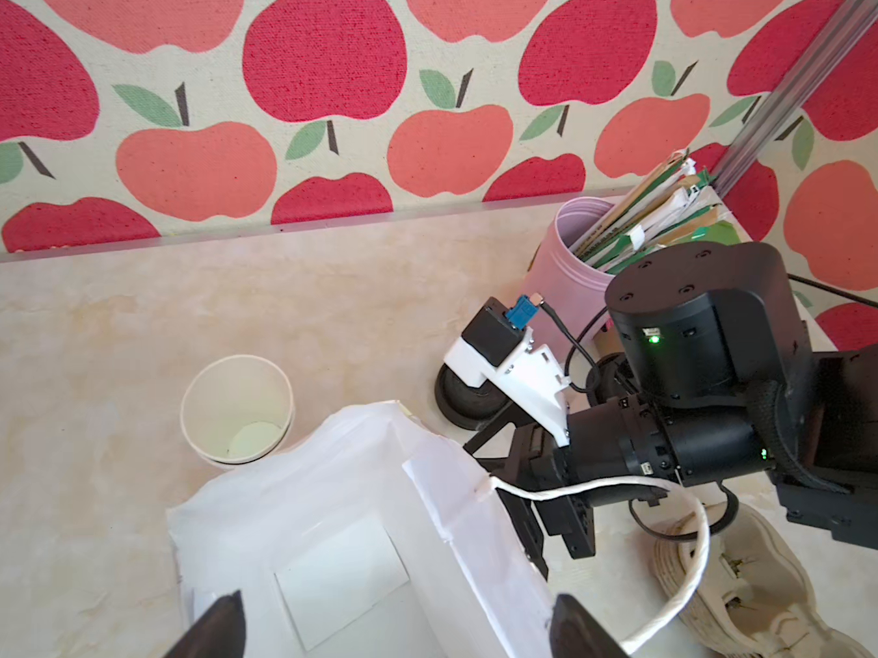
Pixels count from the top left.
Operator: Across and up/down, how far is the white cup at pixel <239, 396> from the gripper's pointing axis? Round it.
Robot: Left 0.15m; down 0.12m.
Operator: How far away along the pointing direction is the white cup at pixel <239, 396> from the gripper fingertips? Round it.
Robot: Roughly 0.30m.
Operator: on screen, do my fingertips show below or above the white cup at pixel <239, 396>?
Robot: Below.
